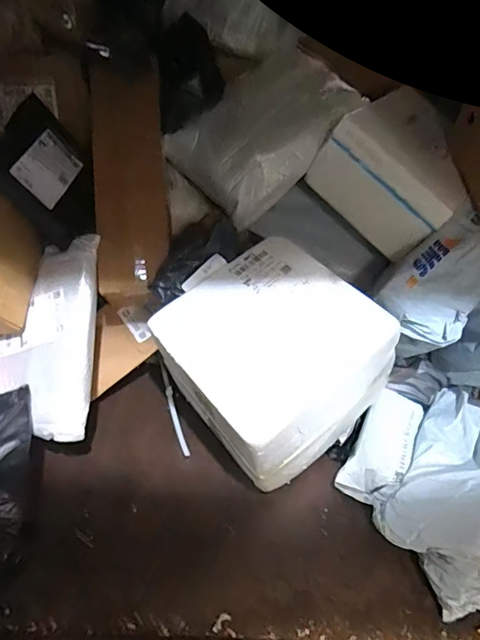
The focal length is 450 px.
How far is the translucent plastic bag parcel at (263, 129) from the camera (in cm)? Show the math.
Edges: (324, 64), (198, 189)
Real size ≈ 30.1 cm
Size in pixels = √((324 − 198)² + (189 − 64)²) = 177 px
Depth = focal length × real size ÷ size in pixels = 450 × 30.1 ÷ 177 = 76.5 cm
